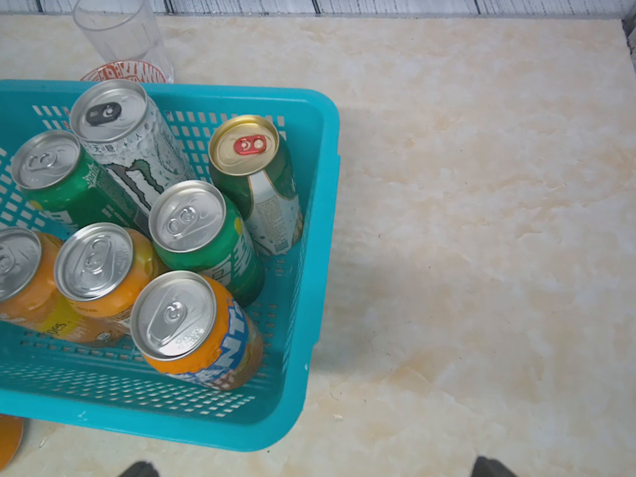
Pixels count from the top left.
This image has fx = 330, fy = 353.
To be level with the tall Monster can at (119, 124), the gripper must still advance 17 cm.
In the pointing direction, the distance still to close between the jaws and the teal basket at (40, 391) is 10 cm.
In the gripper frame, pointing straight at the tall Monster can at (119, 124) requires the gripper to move up.
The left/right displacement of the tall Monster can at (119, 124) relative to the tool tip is 13 cm to the left.
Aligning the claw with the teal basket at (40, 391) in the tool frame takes 18 cm to the left and 7 cm down.
